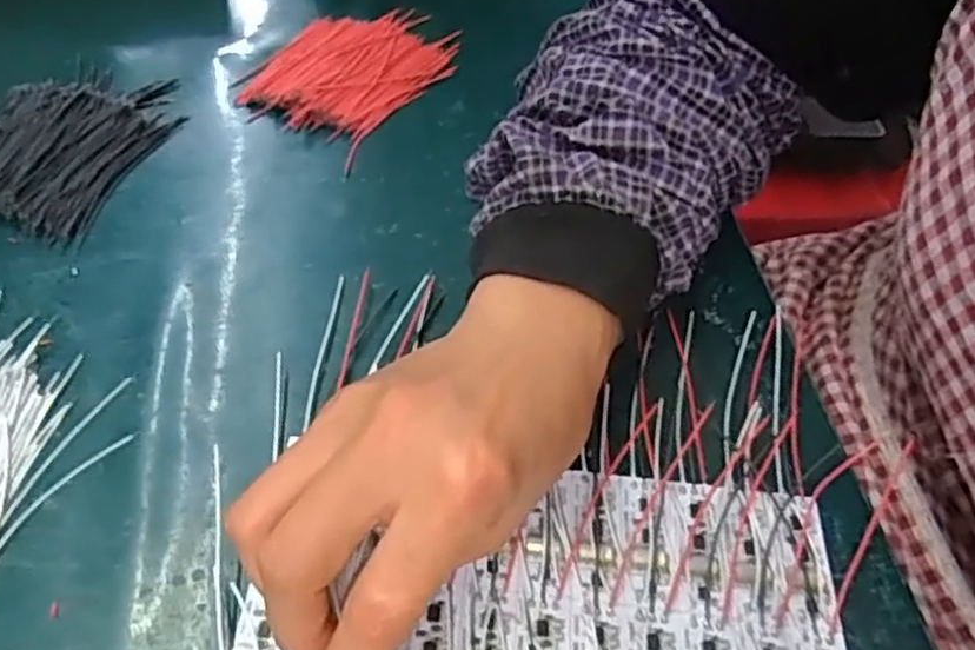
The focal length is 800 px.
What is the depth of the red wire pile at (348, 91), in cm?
46.3
